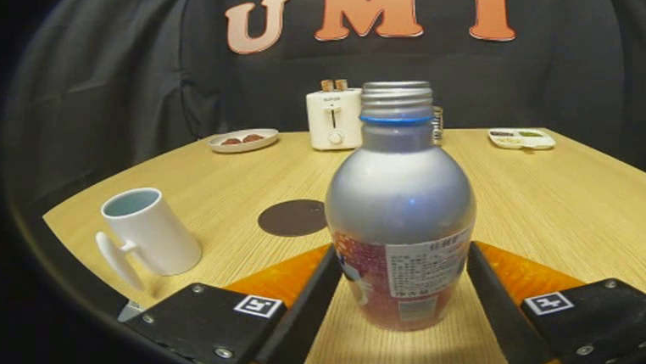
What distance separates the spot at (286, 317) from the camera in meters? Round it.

0.09 m.

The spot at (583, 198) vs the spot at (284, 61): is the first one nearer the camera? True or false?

True.

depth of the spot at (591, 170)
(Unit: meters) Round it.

0.32 m.

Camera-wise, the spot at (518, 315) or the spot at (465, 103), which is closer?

The spot at (518, 315).

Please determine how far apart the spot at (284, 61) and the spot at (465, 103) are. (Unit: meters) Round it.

0.67 m.

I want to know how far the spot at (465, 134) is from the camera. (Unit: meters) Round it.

0.69 m.

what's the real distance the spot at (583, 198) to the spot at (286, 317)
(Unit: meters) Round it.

0.41 m.

